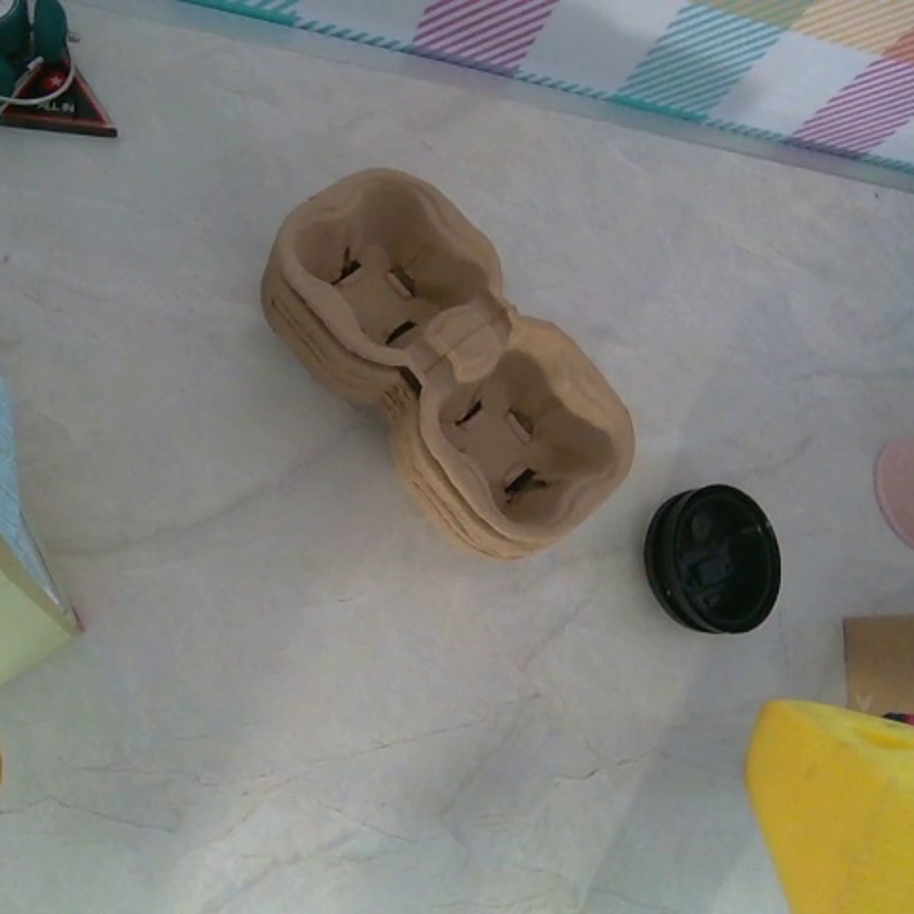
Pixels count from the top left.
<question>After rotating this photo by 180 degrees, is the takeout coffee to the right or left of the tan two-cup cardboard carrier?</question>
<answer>Left.</answer>
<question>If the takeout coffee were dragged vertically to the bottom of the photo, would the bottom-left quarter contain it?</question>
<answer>No.</answer>
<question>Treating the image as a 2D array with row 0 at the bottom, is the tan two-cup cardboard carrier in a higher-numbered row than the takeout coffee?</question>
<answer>Yes.</answer>
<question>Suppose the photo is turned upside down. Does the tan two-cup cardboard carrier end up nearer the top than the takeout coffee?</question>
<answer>No.</answer>
